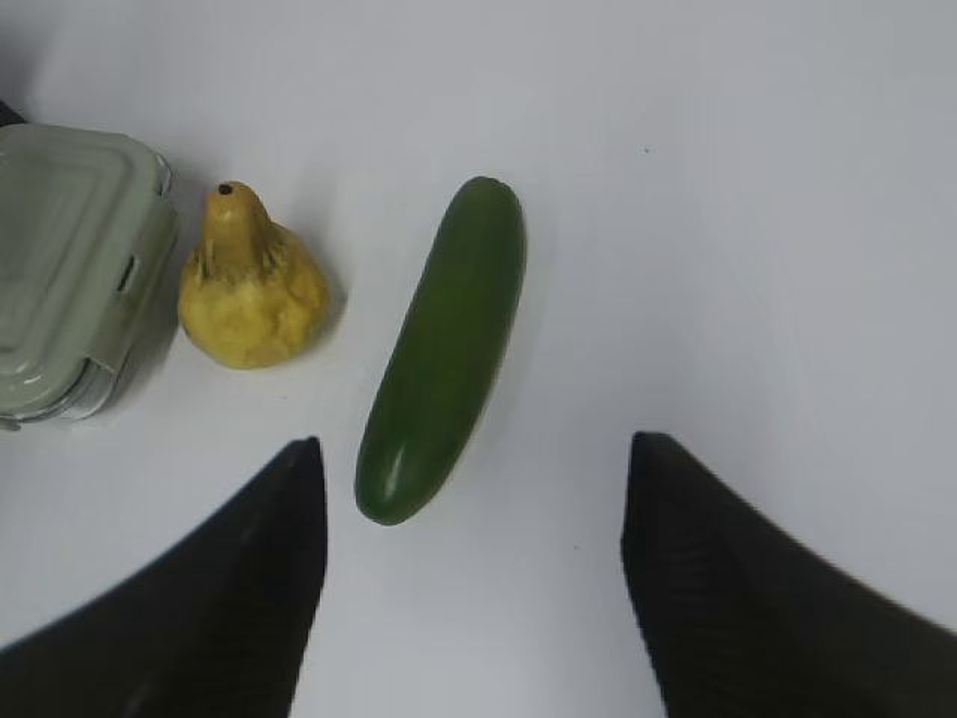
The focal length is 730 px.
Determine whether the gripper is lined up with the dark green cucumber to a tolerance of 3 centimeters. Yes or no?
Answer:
No.
